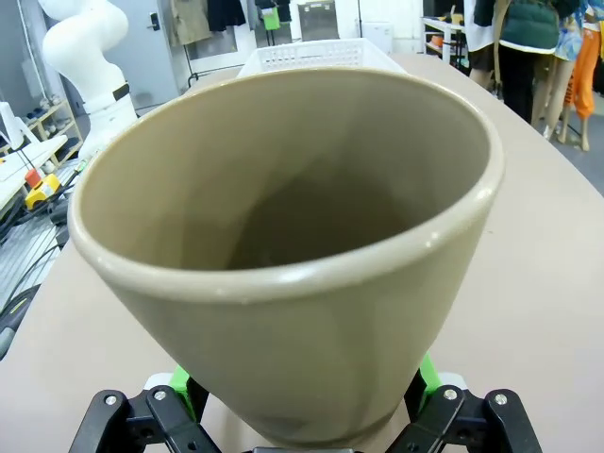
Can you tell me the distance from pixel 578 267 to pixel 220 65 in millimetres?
4171

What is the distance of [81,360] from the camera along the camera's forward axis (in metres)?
0.204

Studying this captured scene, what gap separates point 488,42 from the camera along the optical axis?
1552 millimetres

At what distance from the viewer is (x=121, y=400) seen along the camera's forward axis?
84mm

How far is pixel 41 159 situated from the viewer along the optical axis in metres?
0.812

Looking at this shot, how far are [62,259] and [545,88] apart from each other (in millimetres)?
2354

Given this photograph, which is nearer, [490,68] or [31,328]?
[31,328]

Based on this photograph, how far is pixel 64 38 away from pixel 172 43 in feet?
11.276

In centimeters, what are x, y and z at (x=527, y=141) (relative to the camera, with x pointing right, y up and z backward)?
(29.3, 12.7, -36.8)

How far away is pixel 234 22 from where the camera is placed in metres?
3.192

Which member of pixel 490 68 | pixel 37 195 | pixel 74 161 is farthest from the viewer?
pixel 490 68

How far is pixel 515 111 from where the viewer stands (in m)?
1.550

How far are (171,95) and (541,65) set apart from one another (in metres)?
3.602

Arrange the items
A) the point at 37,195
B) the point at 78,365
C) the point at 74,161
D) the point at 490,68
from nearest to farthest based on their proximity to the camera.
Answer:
the point at 78,365 → the point at 37,195 → the point at 74,161 → the point at 490,68

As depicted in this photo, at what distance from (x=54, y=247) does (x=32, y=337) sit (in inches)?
16.39

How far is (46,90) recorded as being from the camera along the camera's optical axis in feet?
8.527

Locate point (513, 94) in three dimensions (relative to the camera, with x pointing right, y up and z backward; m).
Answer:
(1.135, 0.771, -1.483)

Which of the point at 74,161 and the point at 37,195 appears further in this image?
the point at 74,161

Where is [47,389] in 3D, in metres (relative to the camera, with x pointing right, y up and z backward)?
(-0.189, -0.112, -0.185)

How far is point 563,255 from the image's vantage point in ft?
0.739

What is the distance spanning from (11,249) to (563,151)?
120.06 inches

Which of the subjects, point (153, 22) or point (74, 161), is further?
point (153, 22)

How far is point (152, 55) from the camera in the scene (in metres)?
3.158
